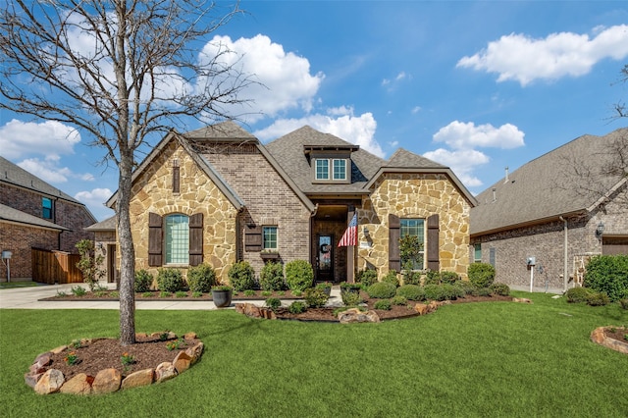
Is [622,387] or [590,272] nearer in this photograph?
[622,387]

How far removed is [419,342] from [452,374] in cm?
147

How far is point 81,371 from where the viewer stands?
5.11 meters

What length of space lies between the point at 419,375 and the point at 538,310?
21.8 ft

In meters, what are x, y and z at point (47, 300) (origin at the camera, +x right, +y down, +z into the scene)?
(-10.02, 3.45, 11.88)

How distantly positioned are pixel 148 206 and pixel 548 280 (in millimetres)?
19795

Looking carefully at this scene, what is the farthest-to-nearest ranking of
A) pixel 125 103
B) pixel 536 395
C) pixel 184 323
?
1. pixel 184 323
2. pixel 125 103
3. pixel 536 395

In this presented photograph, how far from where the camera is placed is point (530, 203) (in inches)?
746

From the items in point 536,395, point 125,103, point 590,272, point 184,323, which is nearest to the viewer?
point 536,395

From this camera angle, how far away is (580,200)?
14.9m

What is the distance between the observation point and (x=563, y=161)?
1906 cm

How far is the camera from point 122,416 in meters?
4.11

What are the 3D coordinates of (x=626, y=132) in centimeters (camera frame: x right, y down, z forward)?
(1493, -363, 1509)

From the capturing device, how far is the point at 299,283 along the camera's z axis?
43.8ft

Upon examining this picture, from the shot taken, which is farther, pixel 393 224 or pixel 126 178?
pixel 393 224

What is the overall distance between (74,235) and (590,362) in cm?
3228

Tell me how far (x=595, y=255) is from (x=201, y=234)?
16.5m

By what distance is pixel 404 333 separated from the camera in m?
7.49

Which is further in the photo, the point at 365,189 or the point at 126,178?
the point at 365,189

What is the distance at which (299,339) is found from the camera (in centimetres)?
697

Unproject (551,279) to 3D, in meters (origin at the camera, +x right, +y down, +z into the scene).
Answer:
(12.03, 3.55, 15.97)

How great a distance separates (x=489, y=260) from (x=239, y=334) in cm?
2025

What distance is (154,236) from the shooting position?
44.8 feet
